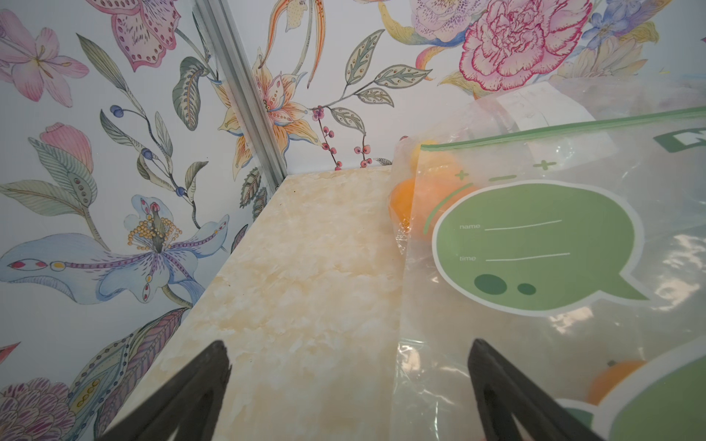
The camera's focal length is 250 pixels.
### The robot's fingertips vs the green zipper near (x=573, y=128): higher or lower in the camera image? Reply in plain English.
The robot's fingertips are lower in the camera image.

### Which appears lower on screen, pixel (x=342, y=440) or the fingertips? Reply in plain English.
In the 2D image, pixel (x=342, y=440) appears lower than the fingertips.

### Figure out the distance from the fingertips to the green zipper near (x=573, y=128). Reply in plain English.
The gap from the gripper tips to the green zipper near (x=573, y=128) is around 24.0 centimeters.

